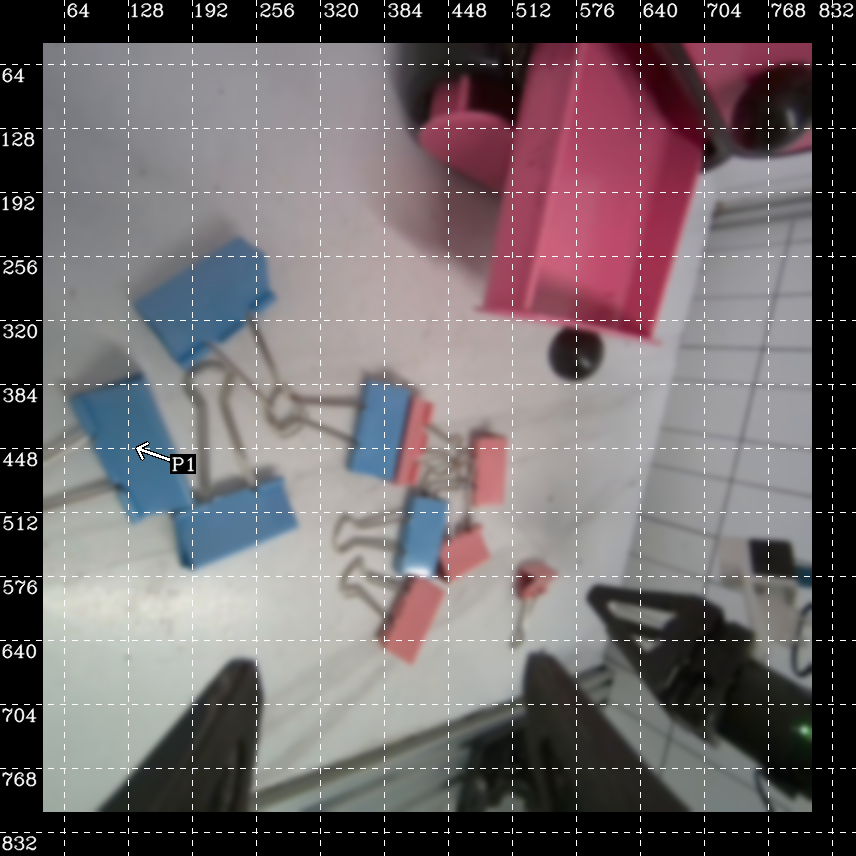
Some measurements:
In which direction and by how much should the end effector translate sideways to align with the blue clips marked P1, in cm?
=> Left by 9.0 centimetres.
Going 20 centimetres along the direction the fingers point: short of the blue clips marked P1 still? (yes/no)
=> No.
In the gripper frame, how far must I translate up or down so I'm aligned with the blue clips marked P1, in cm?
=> Up by 0.8 centimetres.
